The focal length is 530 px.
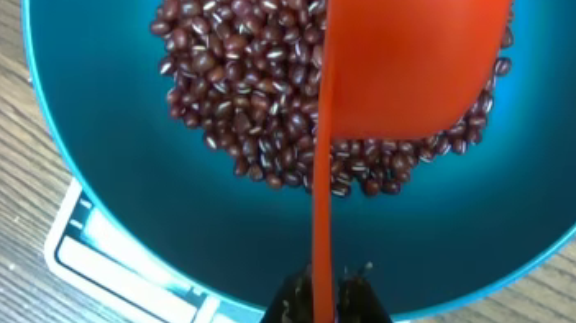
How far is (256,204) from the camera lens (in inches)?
7.35

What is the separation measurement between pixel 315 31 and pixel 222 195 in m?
0.063

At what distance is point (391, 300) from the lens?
0.473 feet

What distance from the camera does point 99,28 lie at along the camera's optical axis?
16.4cm

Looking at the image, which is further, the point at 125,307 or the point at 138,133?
the point at 125,307

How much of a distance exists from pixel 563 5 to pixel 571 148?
1.90 inches

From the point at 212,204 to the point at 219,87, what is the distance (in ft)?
0.132

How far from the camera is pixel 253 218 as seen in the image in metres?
0.181

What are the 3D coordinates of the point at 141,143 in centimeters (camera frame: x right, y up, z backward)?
(-4.5, 0.6, -17.0)

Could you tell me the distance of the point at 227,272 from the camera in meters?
0.151

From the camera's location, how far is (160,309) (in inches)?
9.51

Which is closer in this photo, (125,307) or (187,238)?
(187,238)

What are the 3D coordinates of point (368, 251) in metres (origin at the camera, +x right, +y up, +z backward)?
(0.026, -0.028, -0.171)

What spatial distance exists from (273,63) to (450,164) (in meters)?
0.072

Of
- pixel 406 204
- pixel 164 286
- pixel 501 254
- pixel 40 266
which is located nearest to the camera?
pixel 501 254

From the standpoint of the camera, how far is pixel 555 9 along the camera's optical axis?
6.39 inches

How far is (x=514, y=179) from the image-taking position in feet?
0.538

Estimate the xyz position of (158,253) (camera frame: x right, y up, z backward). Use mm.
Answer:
(-33, -23, -145)

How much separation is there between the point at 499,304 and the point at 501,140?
9.5 cm

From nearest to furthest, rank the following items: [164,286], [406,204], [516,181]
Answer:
1. [516,181]
2. [406,204]
3. [164,286]

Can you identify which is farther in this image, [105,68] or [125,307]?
[125,307]

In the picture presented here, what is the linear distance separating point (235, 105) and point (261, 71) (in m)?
0.016

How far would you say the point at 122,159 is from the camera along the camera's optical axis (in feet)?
0.523
